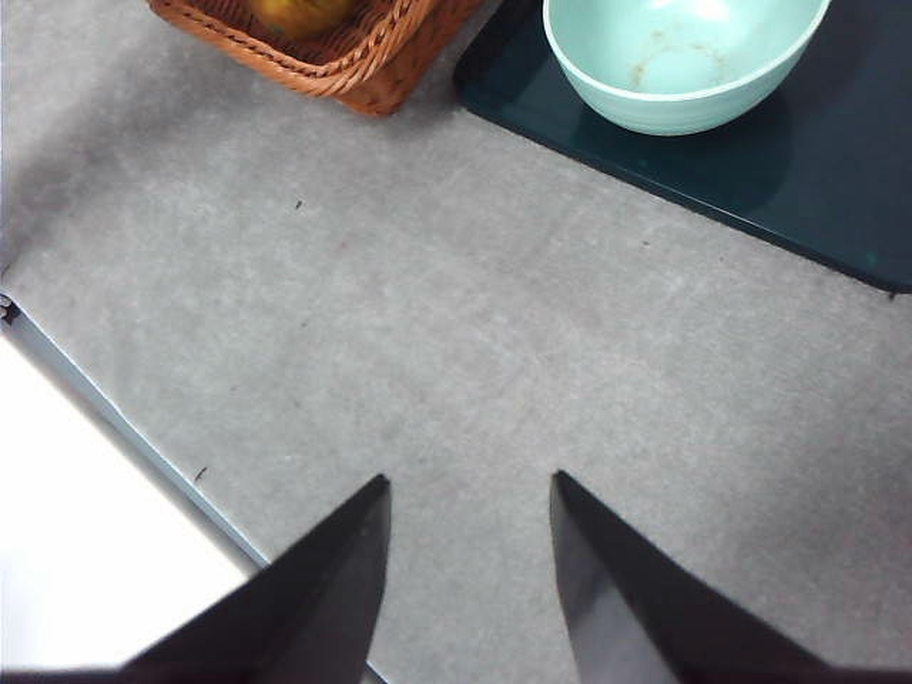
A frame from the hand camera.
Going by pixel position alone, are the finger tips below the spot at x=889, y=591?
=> no
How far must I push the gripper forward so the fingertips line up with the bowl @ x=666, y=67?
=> 10.0 inches
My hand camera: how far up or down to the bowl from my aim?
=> up 3.3 inches
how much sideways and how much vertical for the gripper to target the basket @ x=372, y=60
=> left 1.8 inches, then up 3.4 inches
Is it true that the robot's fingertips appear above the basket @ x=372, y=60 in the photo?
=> no
